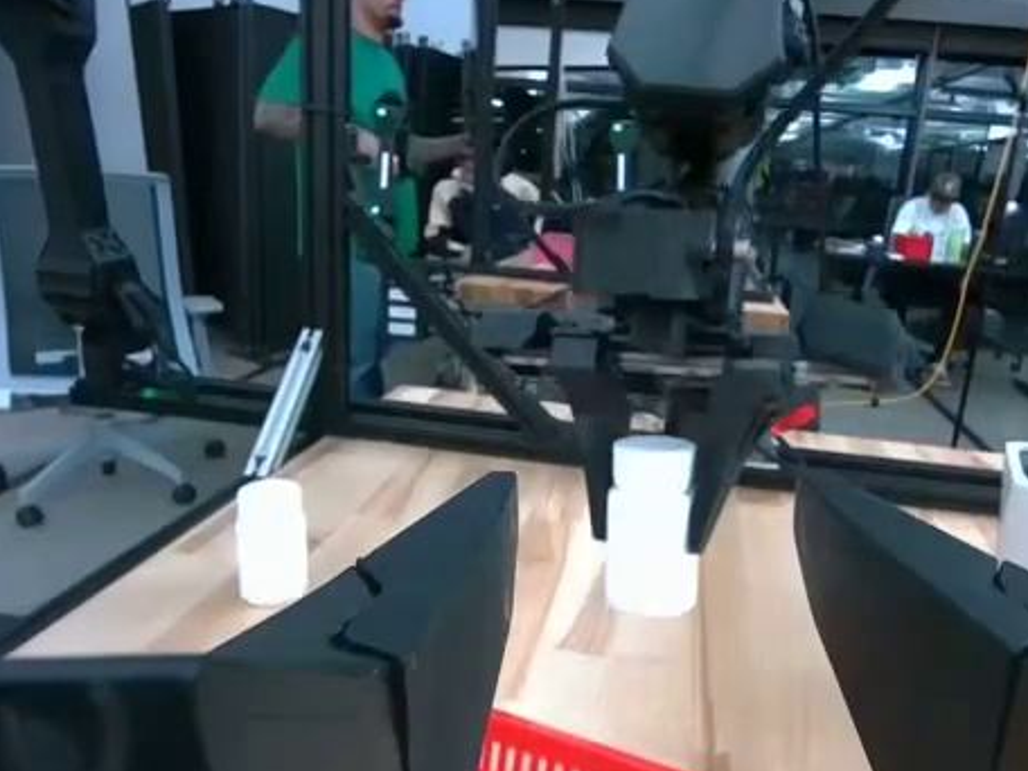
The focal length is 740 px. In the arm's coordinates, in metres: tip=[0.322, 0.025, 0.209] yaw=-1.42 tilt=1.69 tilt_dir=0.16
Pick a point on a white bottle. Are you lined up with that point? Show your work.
White bottle: at (650, 566)
Where the gripper would land if lowered straight down: below the image
Error right in the image ≈ 0.015 m
Error up in the image ≈ 0.193 m
Image right, in the arm's axes = (cos(yaw), sin(yaw)) = (cos(-1.42), sin(-1.42)) = (0.150, -0.989)
Image up, in the arm's axes = (-sin(yaw), cos(yaw)) = (0.989, 0.150)
Move = error right × image right + error up × image up = 0.015 × (0.150, -0.989) + 0.193 × (0.989, 0.150) = (0.193, 0.014) m
New position = tip + move = (0.322, 0.025) + (0.193, 0.014) = (0.515, 0.039) m
Length of the move = √(0.193² + 0.014²) = 0.194 m
Lined up (within 0.02 m)? 0.194 ≥ 0.02, so no
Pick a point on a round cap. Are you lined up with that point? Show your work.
Round cap: at (650, 456)
Where the gripper would land if lowered straight down: below the image
Error right in the image ≈ 0.011 m
Error up in the image ≈ 0.192 m
Image right, in the arm's axes = (cos(yaw), sin(yaw)) = (cos(-1.42), sin(-1.42)) = (0.150, -0.989)
Image up, in the arm's axes = (-sin(yaw), cos(yaw)) = (0.989, 0.150)
Move = error right × image right + error up × image up = 0.011 × (0.150, -0.989) + 0.192 × (0.989, 0.150) = (0.192, 0.018) m
New position = tip + move = (0.322, 0.025) + (0.192, 0.018) = (0.514, 0.043) m
Length of the move = √(0.192² + 0.018²) = 0.193 m
Lined up (within 0.02 m)? 0.193 ≥ 0.02, so no
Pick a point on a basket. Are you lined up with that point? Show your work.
Basket: at (542, 763)
Where the gripper would land if lowered straight down: below the image
Error right in the image ≈ -0.027 m
Error up in the image ≈ 0.137 m
Image right, in the arm's axes = (cos(yaw), sin(yaw)) = (cos(-1.42), sin(-1.42)) = (0.150, -0.989)
Image up, in the arm's axes = (-sin(yaw), cos(yaw)) = (0.989, 0.150)
Move = error right × image right + error up × image up = -0.027 × (0.150, -0.989) + 0.137 × (0.989, 0.150) = (0.131, 0.047) m
New position = tip + move = (0.322, 0.025) + (0.131, 0.047) = (0.453, 0.072) m
Length of the move = √(0.131² + 0.047²) = 0.139 m
Lined up (within 0.02 m)? 0.139 ≥ 0.02, so no
